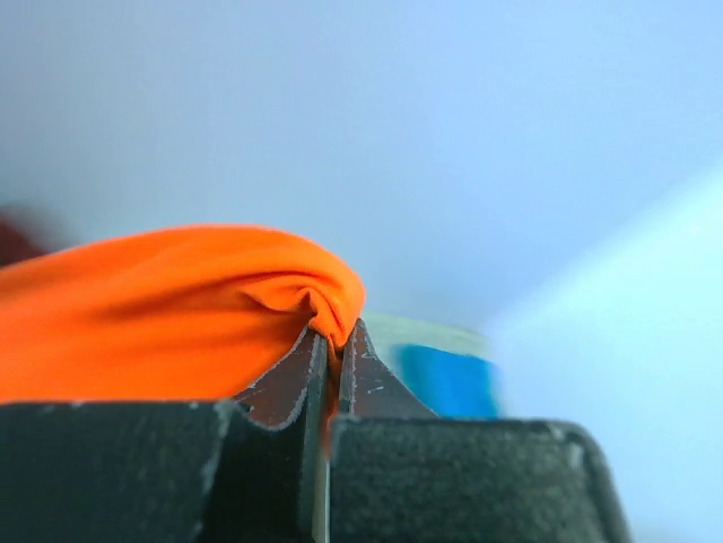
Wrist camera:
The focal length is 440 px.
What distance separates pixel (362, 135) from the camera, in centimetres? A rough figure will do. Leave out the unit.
54
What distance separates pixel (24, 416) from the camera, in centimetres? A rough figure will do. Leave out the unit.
3
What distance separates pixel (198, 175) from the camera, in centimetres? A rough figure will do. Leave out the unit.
53
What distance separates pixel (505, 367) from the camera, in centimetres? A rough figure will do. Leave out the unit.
102
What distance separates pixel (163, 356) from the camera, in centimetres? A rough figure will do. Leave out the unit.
15
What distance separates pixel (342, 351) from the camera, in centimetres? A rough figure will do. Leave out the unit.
11
